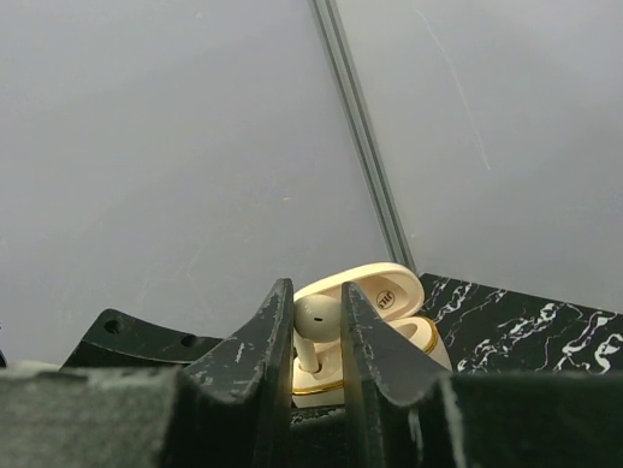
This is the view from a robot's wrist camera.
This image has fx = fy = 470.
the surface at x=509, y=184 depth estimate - 70.2 centimetres
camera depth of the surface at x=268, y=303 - 12.4 centimetres
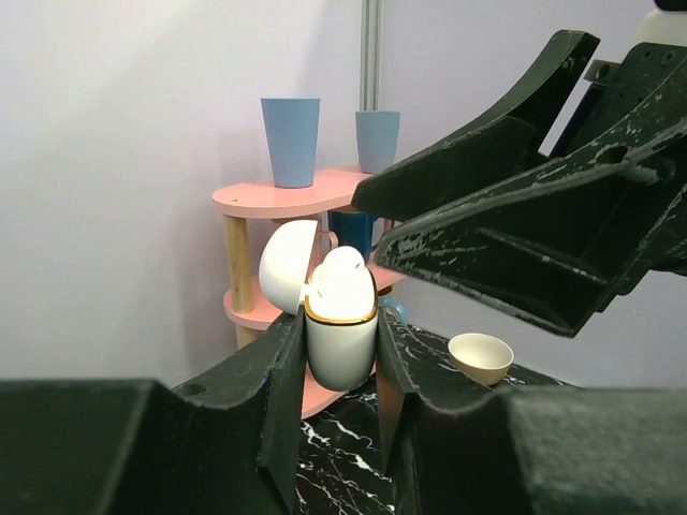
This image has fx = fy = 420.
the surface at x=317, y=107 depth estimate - 60.8 centimetres
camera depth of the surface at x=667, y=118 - 12.6 centimetres
